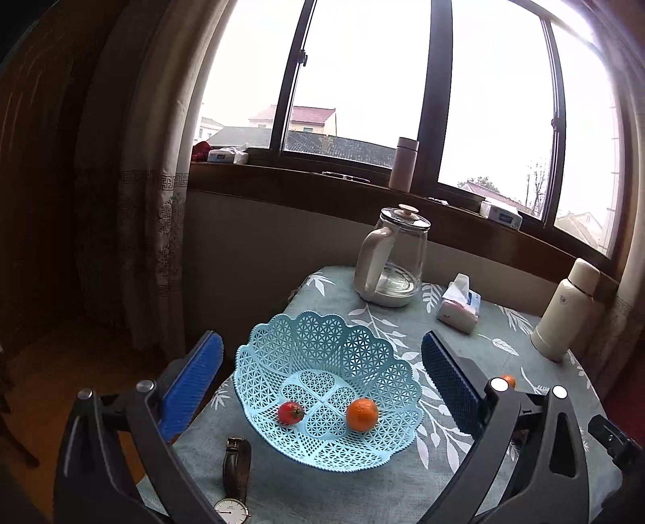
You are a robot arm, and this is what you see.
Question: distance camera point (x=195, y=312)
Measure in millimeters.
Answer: 1017 mm

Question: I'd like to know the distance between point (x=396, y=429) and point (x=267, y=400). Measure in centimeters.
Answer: 14.8 cm

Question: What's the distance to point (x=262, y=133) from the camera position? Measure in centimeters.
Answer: 83.0 cm

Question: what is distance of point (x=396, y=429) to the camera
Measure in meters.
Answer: 0.223 m

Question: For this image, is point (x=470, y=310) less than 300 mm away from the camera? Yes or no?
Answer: No

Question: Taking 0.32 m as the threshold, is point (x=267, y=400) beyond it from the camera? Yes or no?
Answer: No

